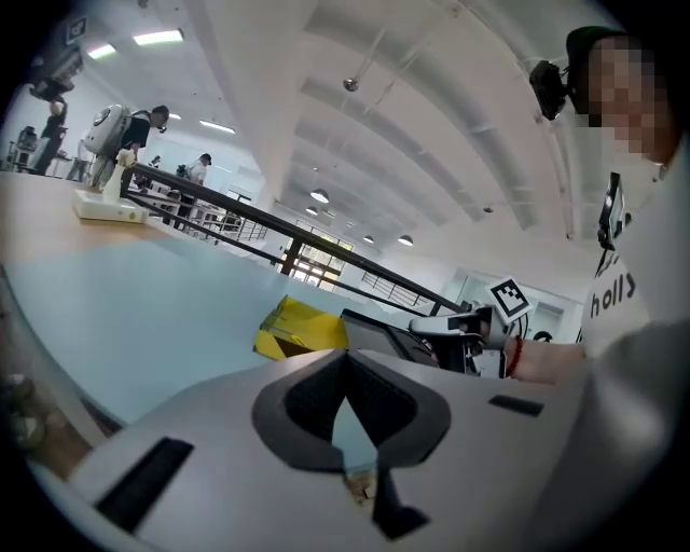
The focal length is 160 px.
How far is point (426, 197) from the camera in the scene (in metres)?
4.414

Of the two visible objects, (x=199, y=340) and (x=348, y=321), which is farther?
(x=348, y=321)

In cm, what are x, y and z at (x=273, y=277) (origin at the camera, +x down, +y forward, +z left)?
(1.9, 75.7, 34.6)

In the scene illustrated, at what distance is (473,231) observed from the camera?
431.4 cm

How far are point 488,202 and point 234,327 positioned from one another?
17.302 feet

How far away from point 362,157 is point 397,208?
231.8 cm

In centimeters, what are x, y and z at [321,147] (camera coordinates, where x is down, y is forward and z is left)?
(-359.6, 390.5, 63.3)

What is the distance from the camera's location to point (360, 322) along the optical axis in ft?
1.560

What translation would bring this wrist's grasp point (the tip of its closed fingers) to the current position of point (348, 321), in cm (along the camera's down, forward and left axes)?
(8.4, 34.1, -0.5)

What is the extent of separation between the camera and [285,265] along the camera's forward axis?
99.9 cm

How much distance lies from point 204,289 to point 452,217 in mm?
6181

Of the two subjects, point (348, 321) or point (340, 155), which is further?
point (340, 155)

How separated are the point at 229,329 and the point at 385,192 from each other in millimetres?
5668

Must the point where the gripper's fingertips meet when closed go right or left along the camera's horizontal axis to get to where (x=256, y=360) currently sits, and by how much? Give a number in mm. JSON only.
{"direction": "left", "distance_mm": 165}

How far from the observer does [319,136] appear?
139.56 inches

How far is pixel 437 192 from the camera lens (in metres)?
4.019

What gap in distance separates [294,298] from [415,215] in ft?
19.675

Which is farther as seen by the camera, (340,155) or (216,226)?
(340,155)

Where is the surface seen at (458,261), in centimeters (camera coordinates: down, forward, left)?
(-40.6, 472.2, -378.6)

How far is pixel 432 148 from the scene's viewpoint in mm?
2762

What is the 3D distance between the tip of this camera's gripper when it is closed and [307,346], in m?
0.274

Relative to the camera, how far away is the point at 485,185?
2803mm

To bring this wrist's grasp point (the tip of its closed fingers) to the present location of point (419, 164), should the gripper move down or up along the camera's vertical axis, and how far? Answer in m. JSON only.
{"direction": "up", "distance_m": 2.785}

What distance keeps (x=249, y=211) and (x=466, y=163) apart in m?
4.178

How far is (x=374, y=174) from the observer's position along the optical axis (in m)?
4.345

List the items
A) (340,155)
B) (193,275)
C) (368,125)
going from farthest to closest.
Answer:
(340,155) > (368,125) > (193,275)

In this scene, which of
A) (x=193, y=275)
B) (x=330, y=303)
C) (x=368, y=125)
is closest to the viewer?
(x=193, y=275)
